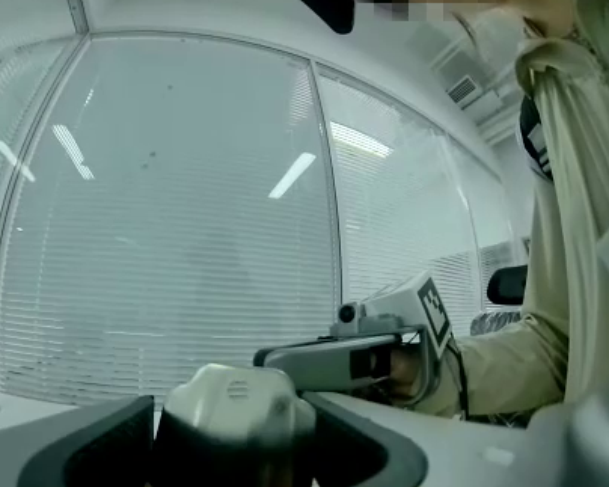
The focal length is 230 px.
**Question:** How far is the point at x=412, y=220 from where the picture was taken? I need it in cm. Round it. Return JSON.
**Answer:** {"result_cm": 111}

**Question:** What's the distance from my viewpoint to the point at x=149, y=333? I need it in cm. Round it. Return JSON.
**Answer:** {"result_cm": 49}

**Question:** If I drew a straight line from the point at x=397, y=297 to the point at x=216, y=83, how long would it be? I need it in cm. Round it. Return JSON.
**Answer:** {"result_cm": 107}

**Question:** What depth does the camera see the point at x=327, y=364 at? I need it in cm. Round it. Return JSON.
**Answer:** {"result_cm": 12}

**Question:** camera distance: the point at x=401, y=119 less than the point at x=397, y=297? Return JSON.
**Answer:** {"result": false}

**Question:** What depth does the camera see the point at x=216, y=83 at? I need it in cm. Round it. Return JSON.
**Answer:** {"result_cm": 85}

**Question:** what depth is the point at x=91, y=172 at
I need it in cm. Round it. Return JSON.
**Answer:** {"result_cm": 53}

